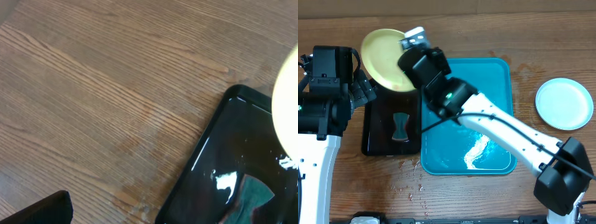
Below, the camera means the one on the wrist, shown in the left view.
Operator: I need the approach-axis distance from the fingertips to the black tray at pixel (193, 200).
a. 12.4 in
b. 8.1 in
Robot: b. 8.1 in
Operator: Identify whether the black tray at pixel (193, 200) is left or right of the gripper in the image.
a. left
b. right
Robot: b. right
